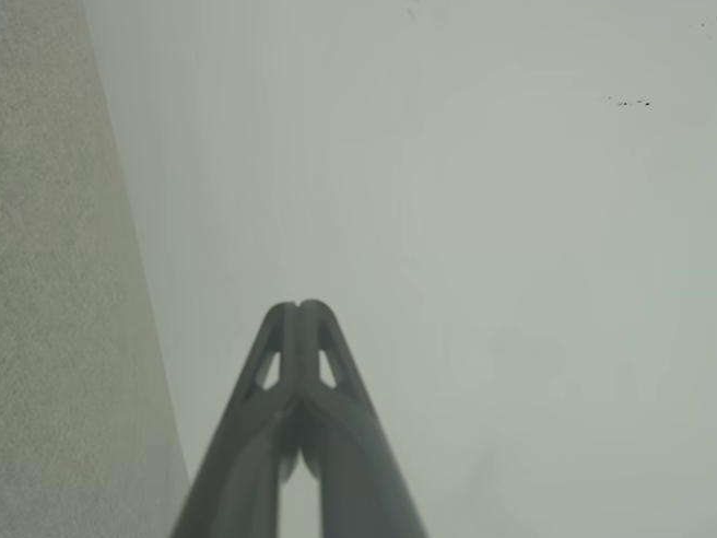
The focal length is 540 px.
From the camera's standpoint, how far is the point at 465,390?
2.733 ft

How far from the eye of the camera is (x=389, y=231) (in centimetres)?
67.2

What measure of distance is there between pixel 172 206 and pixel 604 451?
0.79 meters

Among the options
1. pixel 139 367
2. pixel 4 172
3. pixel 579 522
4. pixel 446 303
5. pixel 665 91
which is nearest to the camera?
pixel 4 172

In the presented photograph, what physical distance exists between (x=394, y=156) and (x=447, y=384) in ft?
1.25

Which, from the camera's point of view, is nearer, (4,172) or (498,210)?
(4,172)

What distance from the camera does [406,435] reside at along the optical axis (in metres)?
0.89

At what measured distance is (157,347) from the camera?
16.31 inches

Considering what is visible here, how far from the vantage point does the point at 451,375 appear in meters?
0.81

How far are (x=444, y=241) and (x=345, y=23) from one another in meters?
0.28

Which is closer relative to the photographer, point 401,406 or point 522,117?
point 522,117

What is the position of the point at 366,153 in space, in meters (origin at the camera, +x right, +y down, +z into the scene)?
(0.008, -0.132, 0.614)

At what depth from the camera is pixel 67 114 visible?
270mm

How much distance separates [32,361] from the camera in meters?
0.23

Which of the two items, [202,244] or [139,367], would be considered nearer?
[139,367]

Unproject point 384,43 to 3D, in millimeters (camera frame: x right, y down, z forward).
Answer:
(25, -231, 550)

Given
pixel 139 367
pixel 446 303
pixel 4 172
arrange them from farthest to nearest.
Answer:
pixel 446 303
pixel 139 367
pixel 4 172

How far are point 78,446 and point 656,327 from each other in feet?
2.46

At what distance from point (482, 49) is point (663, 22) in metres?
0.18

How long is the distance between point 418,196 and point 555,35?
0.717 ft

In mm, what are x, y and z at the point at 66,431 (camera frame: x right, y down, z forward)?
(-151, 84, 261)

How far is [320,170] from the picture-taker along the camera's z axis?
621 millimetres

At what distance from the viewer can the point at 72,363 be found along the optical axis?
26.8cm
